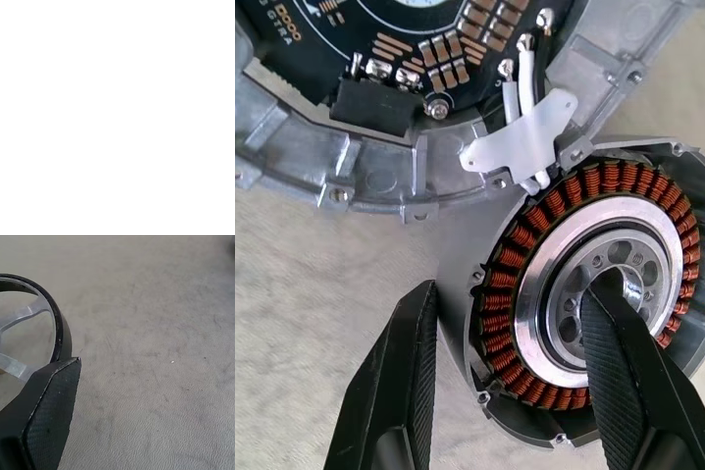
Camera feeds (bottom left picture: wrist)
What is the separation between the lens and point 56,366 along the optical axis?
77mm

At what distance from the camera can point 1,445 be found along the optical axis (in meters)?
0.053

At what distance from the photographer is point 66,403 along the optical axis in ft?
0.272

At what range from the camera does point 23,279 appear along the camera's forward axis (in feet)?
0.302

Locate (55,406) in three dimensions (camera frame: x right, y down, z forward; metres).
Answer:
(-0.018, 0.015, 0.071)

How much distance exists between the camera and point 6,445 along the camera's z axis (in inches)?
2.11

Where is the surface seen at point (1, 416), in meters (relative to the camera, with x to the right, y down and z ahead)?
(-0.027, 0.015, 0.059)

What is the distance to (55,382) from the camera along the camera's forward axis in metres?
0.072

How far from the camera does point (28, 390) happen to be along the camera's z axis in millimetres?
65

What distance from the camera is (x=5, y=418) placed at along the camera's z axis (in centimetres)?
5.8

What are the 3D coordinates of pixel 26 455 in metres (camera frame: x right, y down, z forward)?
(-0.020, 0.023, 0.055)

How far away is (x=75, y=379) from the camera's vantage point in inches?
3.78
